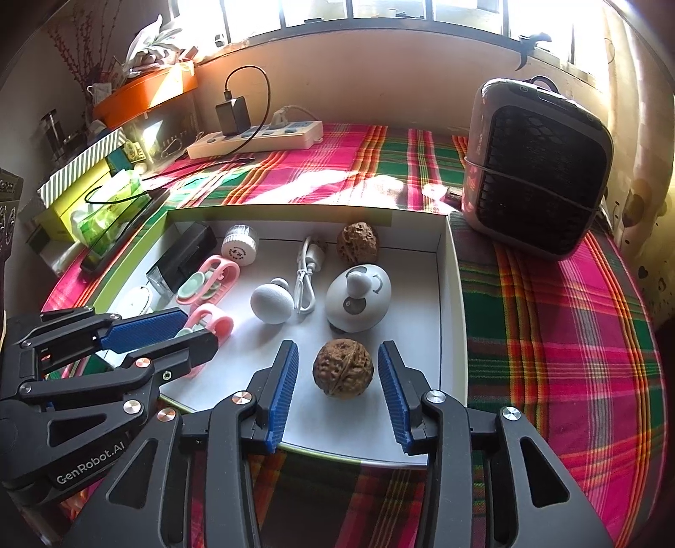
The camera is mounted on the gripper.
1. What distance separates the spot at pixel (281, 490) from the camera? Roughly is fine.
around 9 cm
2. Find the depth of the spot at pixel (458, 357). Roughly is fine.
around 10 cm
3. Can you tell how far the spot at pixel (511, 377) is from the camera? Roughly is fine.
around 12 cm
